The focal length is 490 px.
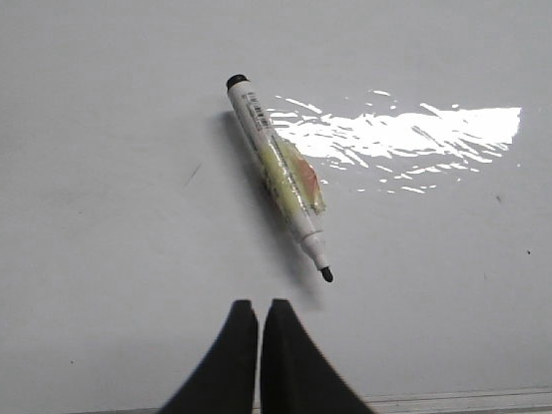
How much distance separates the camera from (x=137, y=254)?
267mm

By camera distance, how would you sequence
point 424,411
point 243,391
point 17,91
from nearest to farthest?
point 243,391, point 424,411, point 17,91

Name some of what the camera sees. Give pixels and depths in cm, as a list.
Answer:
- board [92,225]: 27.1 cm
- uncapped marker [278,174]: 26.3 cm

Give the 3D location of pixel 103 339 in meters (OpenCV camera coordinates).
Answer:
(-0.087, 0.067, 0.250)

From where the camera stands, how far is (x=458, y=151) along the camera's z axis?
0.997 feet

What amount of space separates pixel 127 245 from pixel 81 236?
26 millimetres

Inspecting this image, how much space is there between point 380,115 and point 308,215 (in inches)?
3.79

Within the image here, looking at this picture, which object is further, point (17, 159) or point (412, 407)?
point (17, 159)

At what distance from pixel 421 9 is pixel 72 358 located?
0.308 m

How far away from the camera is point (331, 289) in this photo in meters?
0.267

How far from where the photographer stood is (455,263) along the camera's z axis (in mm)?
277

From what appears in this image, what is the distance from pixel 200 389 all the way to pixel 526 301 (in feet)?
0.805

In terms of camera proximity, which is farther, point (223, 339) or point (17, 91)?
point (17, 91)

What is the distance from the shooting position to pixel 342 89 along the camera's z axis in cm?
31.5

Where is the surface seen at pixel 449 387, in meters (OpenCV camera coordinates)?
(0.087, 0.090, 0.254)

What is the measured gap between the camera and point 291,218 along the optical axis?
256mm

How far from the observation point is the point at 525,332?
0.266m

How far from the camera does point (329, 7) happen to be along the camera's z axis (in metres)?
0.339
